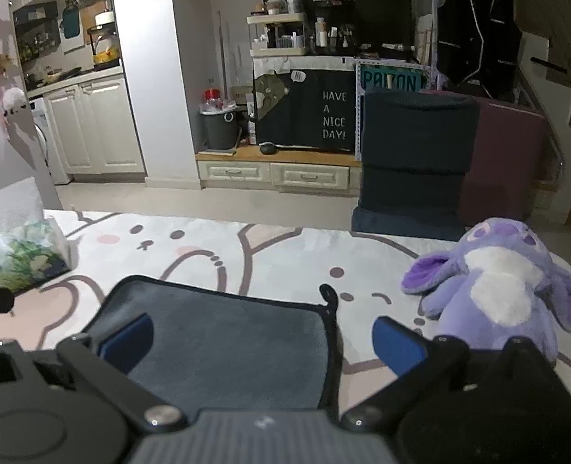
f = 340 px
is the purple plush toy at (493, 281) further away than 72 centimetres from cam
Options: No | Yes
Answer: No
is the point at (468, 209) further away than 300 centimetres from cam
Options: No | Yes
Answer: No
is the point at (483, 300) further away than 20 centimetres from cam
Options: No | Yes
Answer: Yes
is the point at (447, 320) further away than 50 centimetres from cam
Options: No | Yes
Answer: No
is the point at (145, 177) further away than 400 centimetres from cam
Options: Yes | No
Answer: No
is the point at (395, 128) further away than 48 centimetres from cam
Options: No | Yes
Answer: Yes
